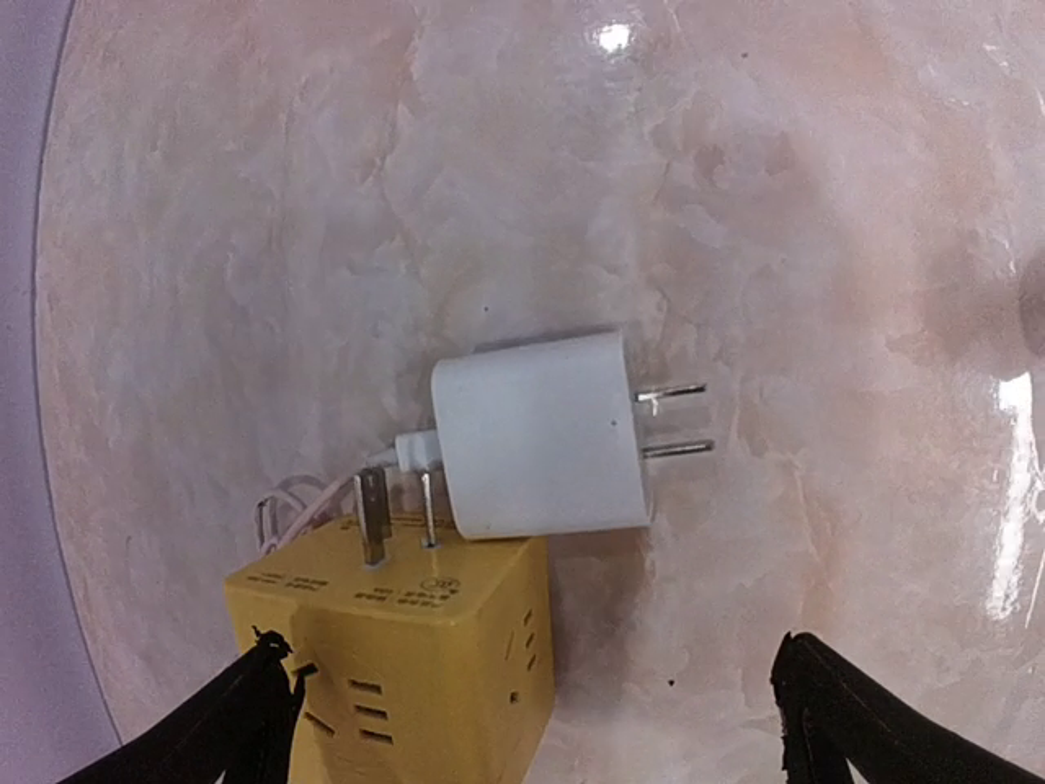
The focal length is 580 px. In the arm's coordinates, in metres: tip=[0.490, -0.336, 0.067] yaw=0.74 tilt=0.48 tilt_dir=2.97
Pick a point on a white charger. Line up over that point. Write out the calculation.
White charger: pixel (539, 432)
Spot straight below the gripper: (592, 569)
Gap right in the image: about -0.005 m
Gap up in the image: about 0.042 m
Image right, in the arm's axes = (cos(yaw), sin(yaw)) = (cos(0.74), sin(0.74)) = (0.738, 0.674)
Image up, in the arm's axes = (-sin(yaw), cos(yaw)) = (-0.674, 0.738)
Move = gap right * image right + gap up * image up = -0.005 * (0.738, 0.674) + 0.042 * (-0.674, 0.738) = (-0.032, 0.028) m
Goal = tip + move = (0.490, -0.336) + (-0.032, 0.028) = (0.458, -0.308) m
Distance to move = sqrt((-0.032)^2 + 0.028^2) = 0.043 m
Already lined up (within 0.02 m)? 0.043 >= 0.02, so no
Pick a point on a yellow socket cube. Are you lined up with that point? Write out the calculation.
Yellow socket cube: pixel (410, 655)
Spot straight below the gripper: (592, 569)
Gap right in the image: about -0.021 m
Gap up in the image: about 0.004 m
Image right, in the arm's axes = (cos(yaw), sin(yaw)) = (cos(0.74), sin(0.74)) = (0.738, 0.674)
Image up, in the arm's axes = (-sin(yaw), cos(yaw)) = (-0.674, 0.738)
Move = gap right * image right + gap up * image up = -0.021 * (0.738, 0.674) + 0.004 * (-0.674, 0.738) = (-0.018, -0.011) m
Goal = tip + move = (0.490, -0.336) + (-0.018, -0.011) = (0.472, -0.347) m
Distance to move = sqrt((-0.018)^2 + (-0.011)^2) = 0.021 m
Lined up (within 0.02 m)? 0.021 >= 0.02, so no
